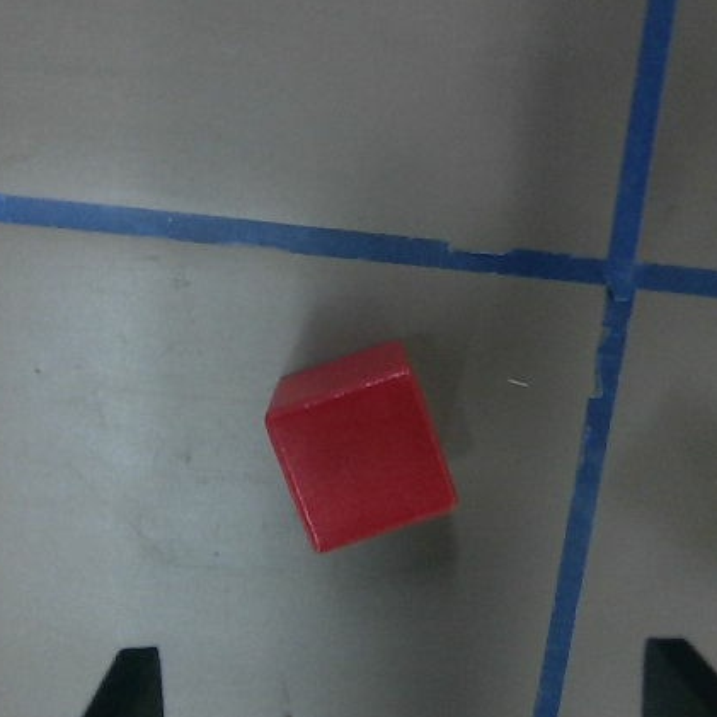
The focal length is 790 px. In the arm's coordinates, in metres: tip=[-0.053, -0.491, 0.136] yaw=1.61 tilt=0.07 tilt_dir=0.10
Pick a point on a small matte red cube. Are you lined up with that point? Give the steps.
Small matte red cube: at (351, 430)
Going straight down, the gripper lands at: (375, 514)
Error right in the picture: about -0.007 m
Error up in the picture: about 0.027 m
Picture right, in the arm's axes = (cos(yaw), sin(yaw)) = (cos(1.61), sin(1.61)) = (-0.039, 0.999)
Picture up, in the arm's axes = (-sin(yaw), cos(yaw)) = (-0.999, -0.039)
Move = error right * picture right + error up * picture up = -0.007 * (-0.039, 0.999) + 0.027 * (-0.999, -0.039) = (-0.027, -0.008) m
Goal = tip + move = (-0.053, -0.491) + (-0.027, -0.008) = (-0.080, -0.499) m
Distance to move = sqrt((-0.027)^2 + (-0.008)^2) = 0.028 m
Lined up (within 0.02 m)? 0.028 >= 0.02, so no
